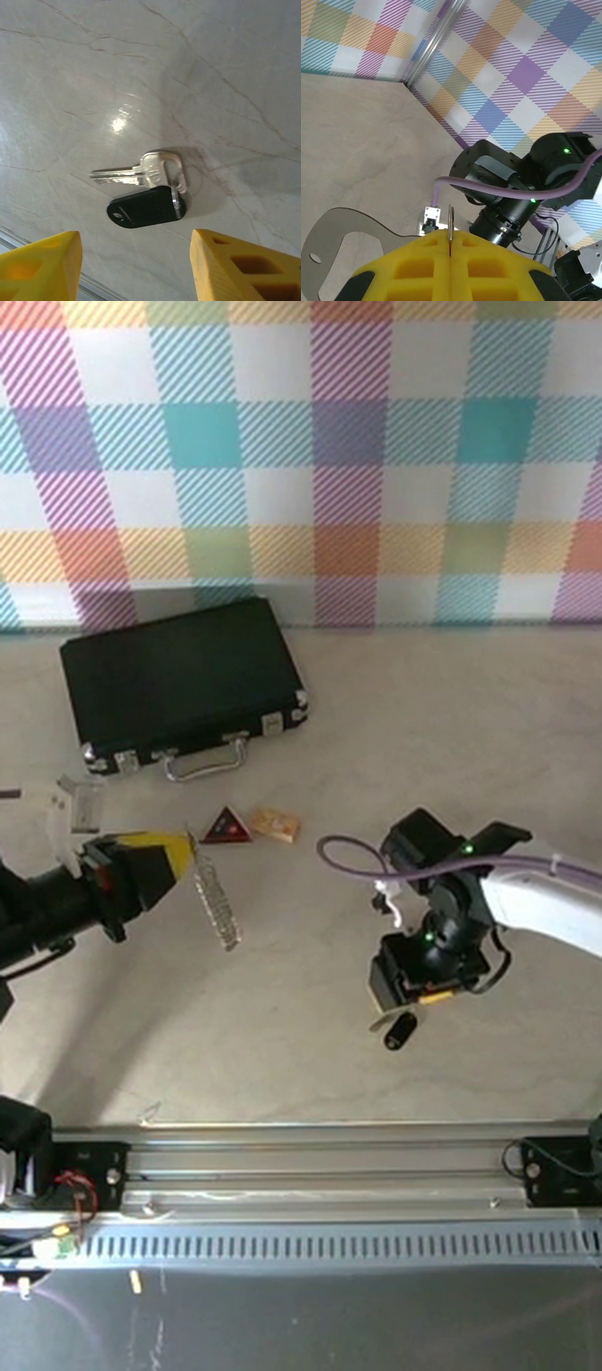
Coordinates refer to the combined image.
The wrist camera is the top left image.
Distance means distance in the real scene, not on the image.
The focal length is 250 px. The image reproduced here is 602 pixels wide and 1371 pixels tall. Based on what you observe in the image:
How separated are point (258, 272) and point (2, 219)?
18.9 centimetres

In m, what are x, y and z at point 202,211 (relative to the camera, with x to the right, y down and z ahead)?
(0.026, 0.030, 0.126)

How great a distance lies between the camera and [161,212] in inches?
5.11

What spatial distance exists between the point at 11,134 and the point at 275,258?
5.52 inches

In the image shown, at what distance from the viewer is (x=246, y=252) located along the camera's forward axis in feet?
0.243

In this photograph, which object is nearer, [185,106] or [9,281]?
[9,281]

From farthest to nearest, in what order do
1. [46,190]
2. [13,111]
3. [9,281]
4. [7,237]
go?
[7,237] → [46,190] → [13,111] → [9,281]

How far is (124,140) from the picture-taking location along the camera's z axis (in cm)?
11.9

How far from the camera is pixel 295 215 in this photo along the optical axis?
113 mm

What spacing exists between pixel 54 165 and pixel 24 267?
0.255ft

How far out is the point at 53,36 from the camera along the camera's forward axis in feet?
0.339

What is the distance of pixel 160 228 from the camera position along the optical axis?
0.141 meters

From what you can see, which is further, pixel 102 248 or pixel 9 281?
pixel 102 248

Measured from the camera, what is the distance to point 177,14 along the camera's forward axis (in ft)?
0.286

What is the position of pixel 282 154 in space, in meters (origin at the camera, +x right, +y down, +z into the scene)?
(0.052, 0.002, 0.101)

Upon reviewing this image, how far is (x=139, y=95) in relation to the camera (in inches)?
4.16

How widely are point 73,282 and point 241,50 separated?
0.326 feet
